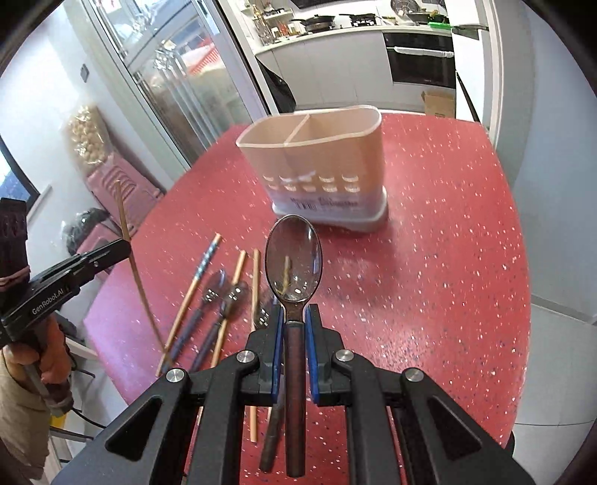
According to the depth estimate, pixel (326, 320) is 226 millimeters from the camera.
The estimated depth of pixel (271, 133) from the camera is 260 millimeters.
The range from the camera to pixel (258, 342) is 90 millimeters.
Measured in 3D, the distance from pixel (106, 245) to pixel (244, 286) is 167 millimeters.
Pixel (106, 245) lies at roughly 156 millimeters from the camera.
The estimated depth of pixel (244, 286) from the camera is 274 millimeters.
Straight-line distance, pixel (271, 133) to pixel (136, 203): 1412 millimeters.
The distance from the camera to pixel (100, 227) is 1100 millimeters.
